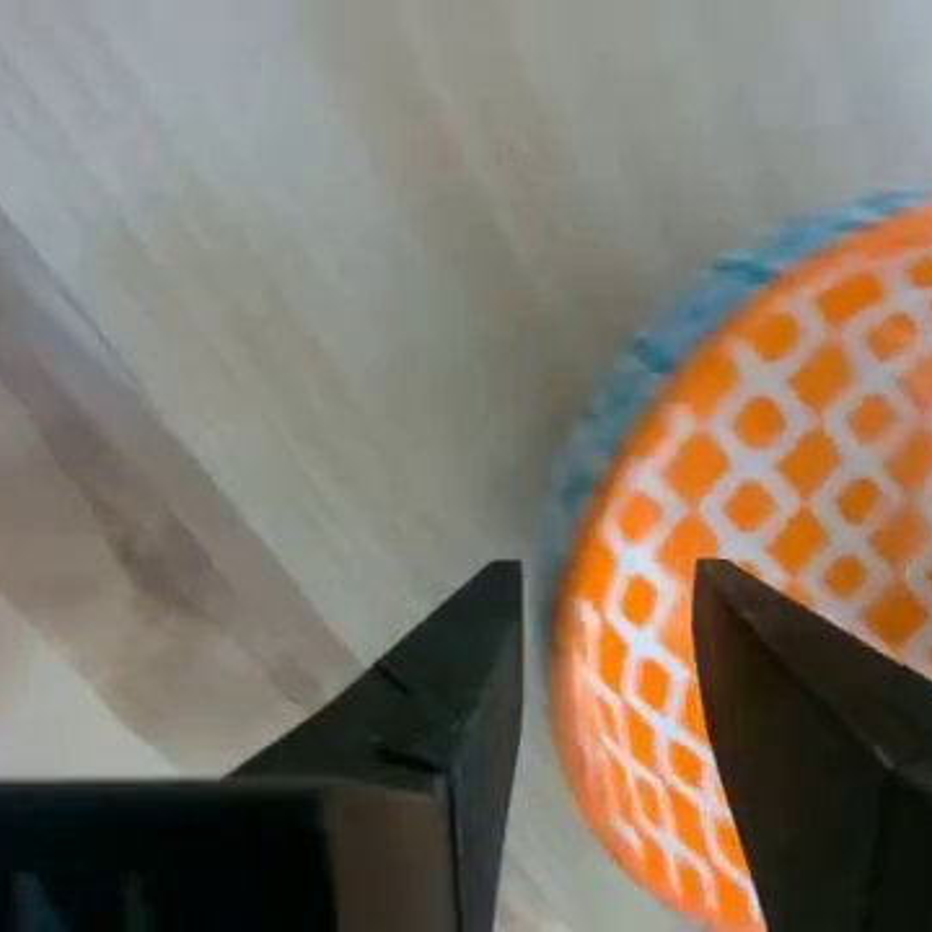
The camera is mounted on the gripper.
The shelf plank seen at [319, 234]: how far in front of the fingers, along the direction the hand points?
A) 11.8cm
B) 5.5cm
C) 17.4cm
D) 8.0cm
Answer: B
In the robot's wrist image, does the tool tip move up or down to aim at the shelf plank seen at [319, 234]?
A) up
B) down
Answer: A
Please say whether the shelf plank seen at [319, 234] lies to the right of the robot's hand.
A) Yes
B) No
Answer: B
